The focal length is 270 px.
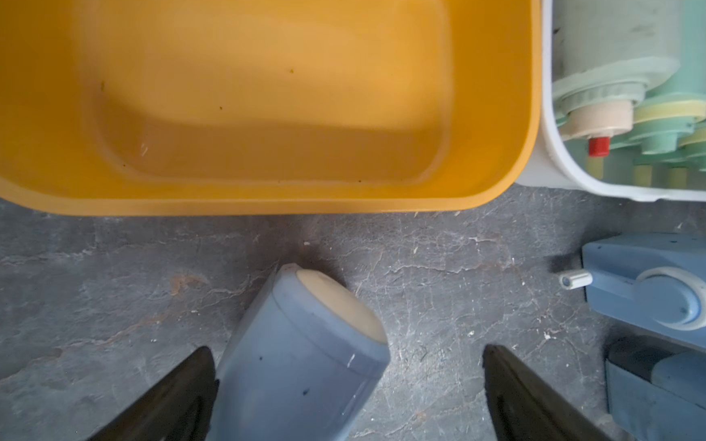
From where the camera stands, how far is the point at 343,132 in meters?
0.176

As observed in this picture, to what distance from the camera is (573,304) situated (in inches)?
9.19

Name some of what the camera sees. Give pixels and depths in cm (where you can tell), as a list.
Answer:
- table (79, 312): 14.5 cm
- blue sharpener (290, 374): 8.9 cm
- yellow tub (247, 204)

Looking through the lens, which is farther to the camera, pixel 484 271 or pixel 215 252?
pixel 484 271

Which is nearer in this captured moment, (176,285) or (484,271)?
(176,285)

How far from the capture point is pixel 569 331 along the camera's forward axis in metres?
0.233

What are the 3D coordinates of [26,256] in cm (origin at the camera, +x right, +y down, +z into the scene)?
(-17.2, 1.8, 13.9)

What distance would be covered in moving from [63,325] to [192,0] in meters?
0.185

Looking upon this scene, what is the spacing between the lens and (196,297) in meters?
0.160

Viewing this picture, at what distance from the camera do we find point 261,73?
6.40 inches

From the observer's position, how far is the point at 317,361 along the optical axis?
8.9 cm

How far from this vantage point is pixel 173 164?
152 mm

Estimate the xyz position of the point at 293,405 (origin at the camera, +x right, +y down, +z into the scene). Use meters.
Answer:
(-0.019, 0.055, 0.088)

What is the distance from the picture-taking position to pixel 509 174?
0.133m

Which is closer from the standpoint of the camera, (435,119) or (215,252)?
(215,252)

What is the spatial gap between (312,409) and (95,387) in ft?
0.476

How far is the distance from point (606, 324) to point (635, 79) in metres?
0.202
